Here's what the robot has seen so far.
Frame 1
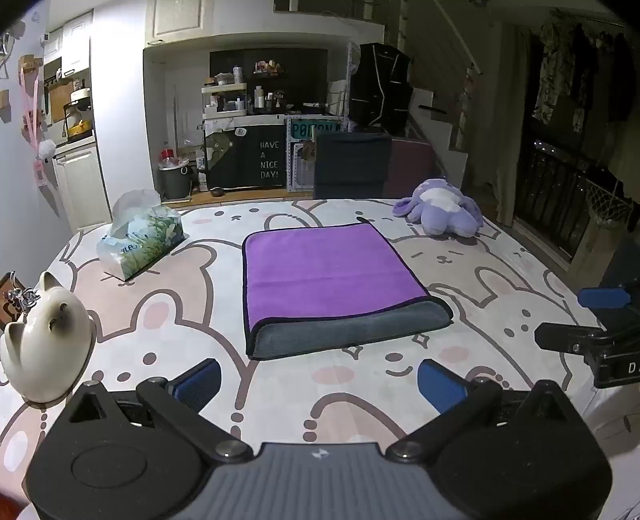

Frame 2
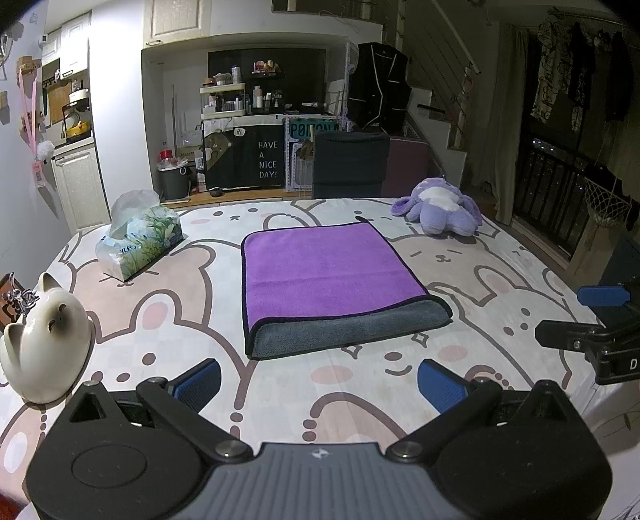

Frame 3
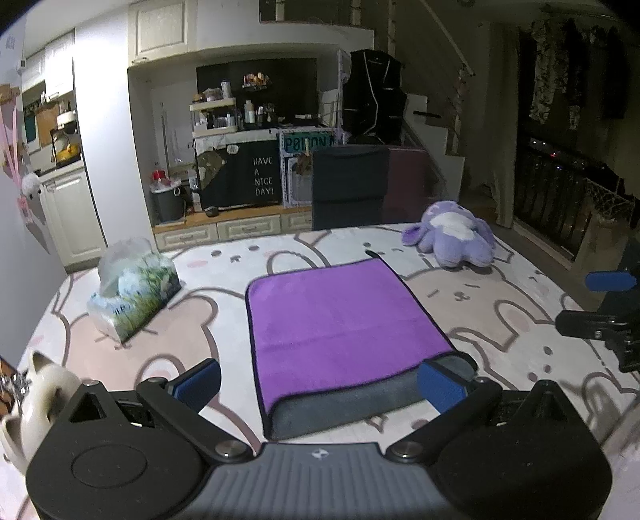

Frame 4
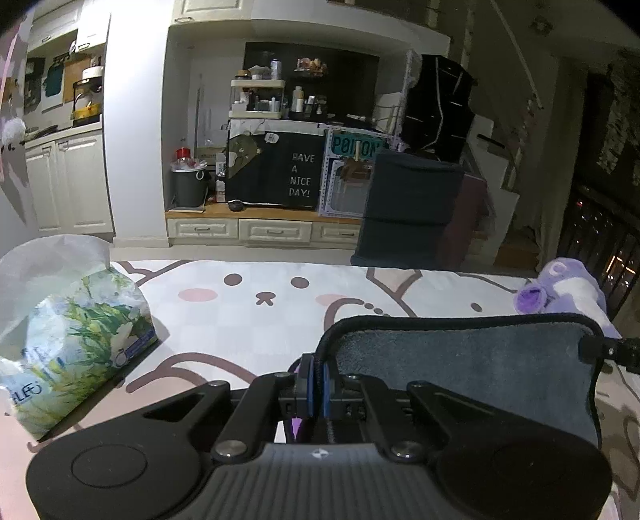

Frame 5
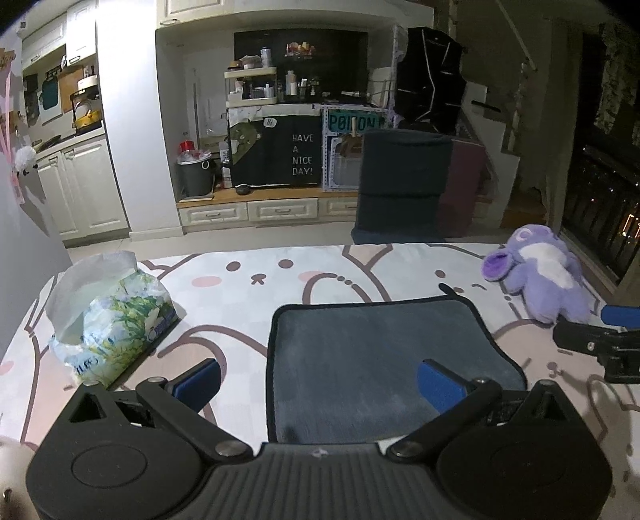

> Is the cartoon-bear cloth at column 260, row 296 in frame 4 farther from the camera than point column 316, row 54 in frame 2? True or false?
False.
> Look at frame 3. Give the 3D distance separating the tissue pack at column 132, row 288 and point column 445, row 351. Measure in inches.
Around 20.2 inches.
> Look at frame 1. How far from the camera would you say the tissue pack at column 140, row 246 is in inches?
Around 18.3 inches.
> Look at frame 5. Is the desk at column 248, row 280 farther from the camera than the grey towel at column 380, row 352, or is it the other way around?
The desk.
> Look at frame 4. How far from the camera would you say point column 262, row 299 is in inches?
Around 13.9 inches.
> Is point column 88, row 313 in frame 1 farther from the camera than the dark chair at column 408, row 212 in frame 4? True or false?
False.
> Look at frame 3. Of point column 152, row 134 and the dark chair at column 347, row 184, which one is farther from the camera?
Point column 152, row 134.
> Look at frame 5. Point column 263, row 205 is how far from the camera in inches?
Around 76.4 inches.
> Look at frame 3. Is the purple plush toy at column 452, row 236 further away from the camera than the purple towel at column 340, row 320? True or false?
True.
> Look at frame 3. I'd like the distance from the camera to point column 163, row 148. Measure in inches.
Around 78.2 inches.
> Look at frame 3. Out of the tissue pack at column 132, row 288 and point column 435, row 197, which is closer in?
The tissue pack at column 132, row 288.
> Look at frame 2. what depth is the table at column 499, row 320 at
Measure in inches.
Around 17.1 inches.
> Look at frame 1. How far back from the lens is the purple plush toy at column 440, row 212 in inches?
Around 24.6 inches.
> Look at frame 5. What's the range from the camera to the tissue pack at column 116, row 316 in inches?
Around 11.4 inches.
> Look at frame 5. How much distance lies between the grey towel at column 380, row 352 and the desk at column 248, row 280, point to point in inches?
Around 9.0 inches.
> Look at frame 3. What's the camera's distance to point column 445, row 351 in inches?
Around 16.5 inches.
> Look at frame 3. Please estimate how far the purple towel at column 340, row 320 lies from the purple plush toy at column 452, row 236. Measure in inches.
Around 12.9 inches.
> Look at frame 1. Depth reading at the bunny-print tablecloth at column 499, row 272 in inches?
Around 21.7 inches.
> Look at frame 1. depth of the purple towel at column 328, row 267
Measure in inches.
Around 20.3 inches.
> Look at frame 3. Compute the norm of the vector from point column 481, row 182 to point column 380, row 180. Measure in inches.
Around 85.5 inches.
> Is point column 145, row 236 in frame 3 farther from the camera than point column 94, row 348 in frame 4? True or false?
True.
